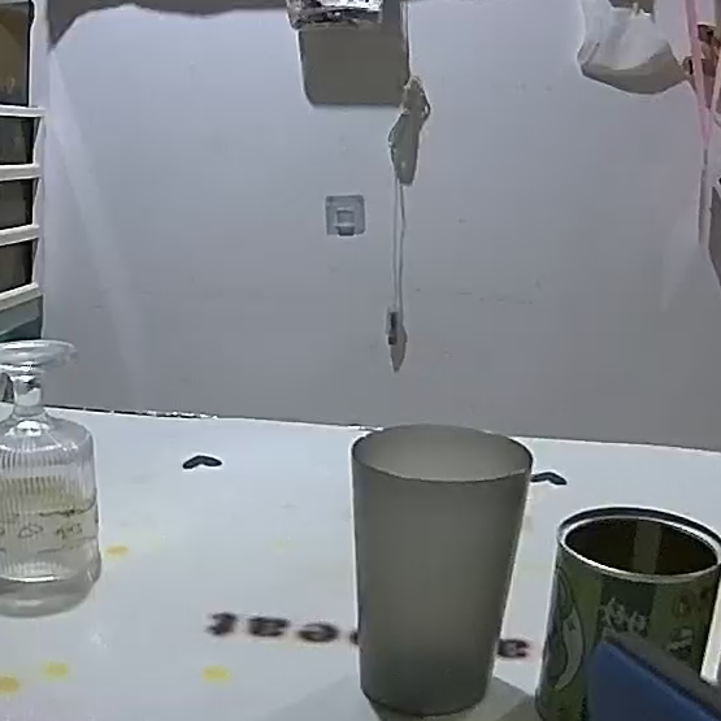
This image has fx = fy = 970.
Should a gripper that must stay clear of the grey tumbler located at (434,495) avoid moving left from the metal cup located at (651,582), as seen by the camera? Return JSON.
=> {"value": "yes"}
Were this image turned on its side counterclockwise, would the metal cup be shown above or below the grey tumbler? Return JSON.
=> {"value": "above"}
